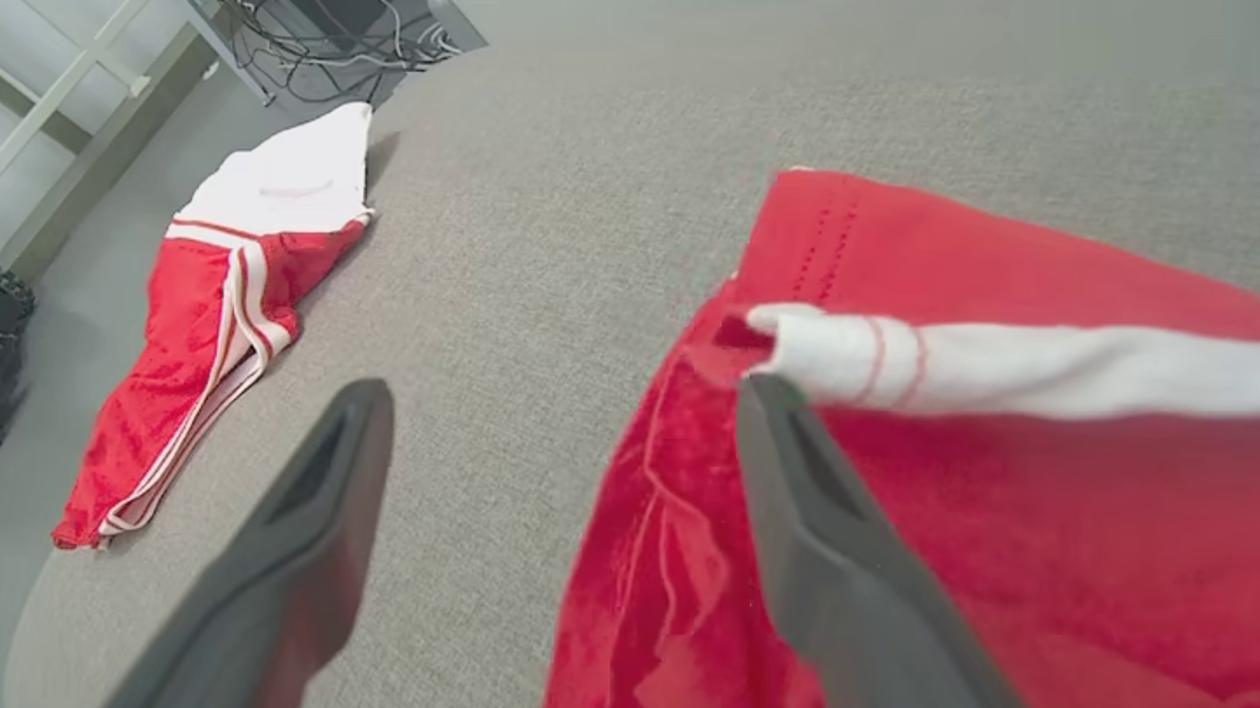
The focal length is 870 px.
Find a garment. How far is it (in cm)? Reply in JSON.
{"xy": [263, 233], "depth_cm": 46.6}
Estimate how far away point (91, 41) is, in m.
2.228
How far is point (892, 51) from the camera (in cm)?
33.5
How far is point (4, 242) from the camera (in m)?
2.184
